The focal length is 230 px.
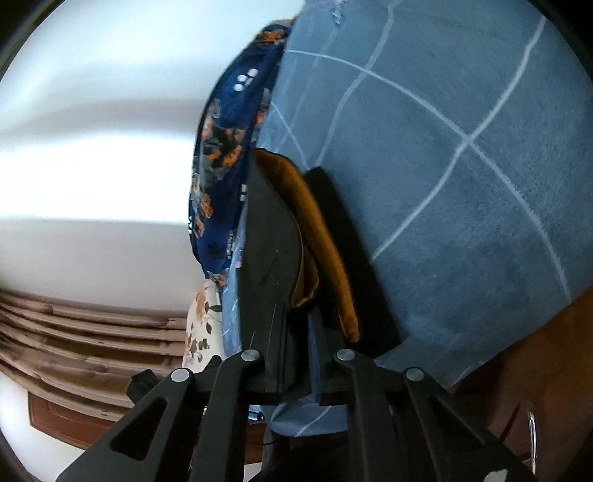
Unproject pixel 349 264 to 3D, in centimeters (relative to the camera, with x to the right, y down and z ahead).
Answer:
(3.8, 0.9, 15.7)

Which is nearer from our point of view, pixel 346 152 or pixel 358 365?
pixel 358 365

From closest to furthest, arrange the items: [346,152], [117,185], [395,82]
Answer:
[395,82], [346,152], [117,185]

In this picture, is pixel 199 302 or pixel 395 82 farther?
pixel 199 302

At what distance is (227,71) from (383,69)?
529 millimetres

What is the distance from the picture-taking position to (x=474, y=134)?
0.073 m

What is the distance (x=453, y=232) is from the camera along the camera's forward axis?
90mm

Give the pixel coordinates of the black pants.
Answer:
(270, 259)

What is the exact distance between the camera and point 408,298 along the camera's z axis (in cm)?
11.4

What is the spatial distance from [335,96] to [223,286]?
80.0cm

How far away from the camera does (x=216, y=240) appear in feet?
2.196

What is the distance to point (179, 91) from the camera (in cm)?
47.2

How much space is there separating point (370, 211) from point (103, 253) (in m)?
1.164

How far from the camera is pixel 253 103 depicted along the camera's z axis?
436 millimetres

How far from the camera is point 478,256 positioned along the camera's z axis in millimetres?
77

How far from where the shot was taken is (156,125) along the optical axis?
1.721ft

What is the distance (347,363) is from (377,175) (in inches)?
4.72

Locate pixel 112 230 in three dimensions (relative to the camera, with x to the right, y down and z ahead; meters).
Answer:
(-0.781, -0.093, 0.738)
